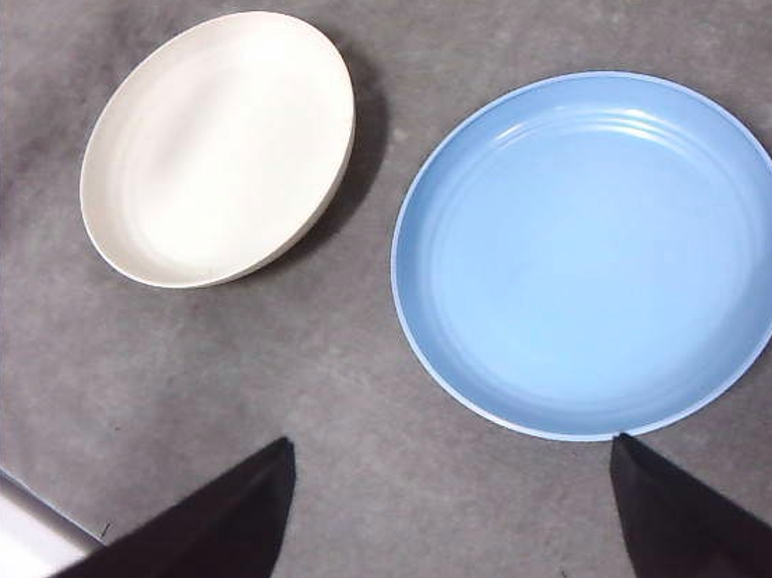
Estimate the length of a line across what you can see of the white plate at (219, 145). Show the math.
Real span ≈ 19.7 cm
Edges: (108, 263), (330, 41)
Span in the image = √((330 − 108)² + (263 − 41)²) = 314 px
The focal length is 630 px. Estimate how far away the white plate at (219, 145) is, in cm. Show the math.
Depth = focal length × real span ÷ span in the image = 630 × 19.7 ÷ 314 = 39.5 cm
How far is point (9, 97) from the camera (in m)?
0.521
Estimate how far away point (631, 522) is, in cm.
11.0
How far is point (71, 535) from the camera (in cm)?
37.8
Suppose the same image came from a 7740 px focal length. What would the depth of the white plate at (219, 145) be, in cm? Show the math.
Depth = focal length × real span ÷ span in the image = 7740 × 19.7 ÷ 314 = 485.6 cm
